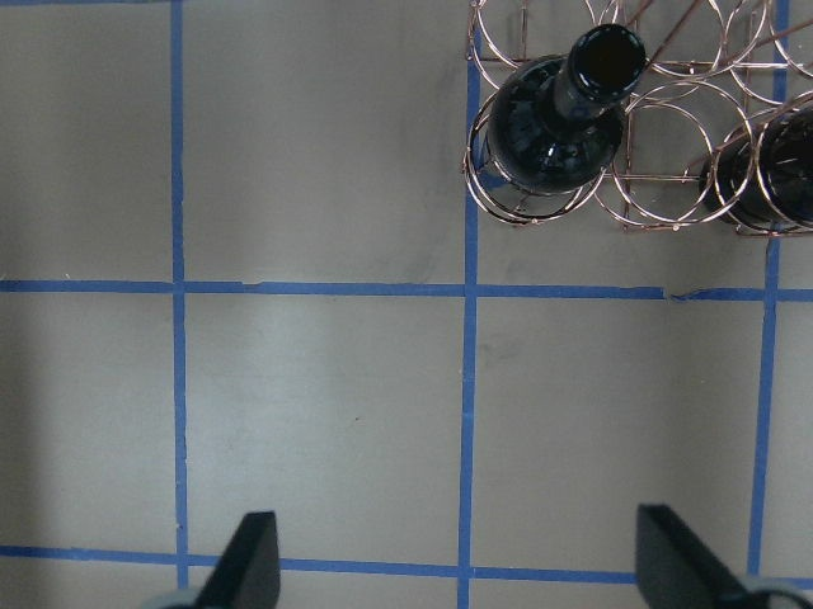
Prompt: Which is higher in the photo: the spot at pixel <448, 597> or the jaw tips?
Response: In the photo, the jaw tips appear higher than the spot at pixel <448, 597>.

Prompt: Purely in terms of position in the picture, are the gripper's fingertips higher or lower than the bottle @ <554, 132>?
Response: The gripper's fingertips are lower in the picture.

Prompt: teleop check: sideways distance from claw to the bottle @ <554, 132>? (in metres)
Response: Roughly 0.058 metres to the right for the bottle @ <554, 132>.

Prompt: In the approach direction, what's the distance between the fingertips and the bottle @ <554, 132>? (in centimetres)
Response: Close to 13.7 centimetres.

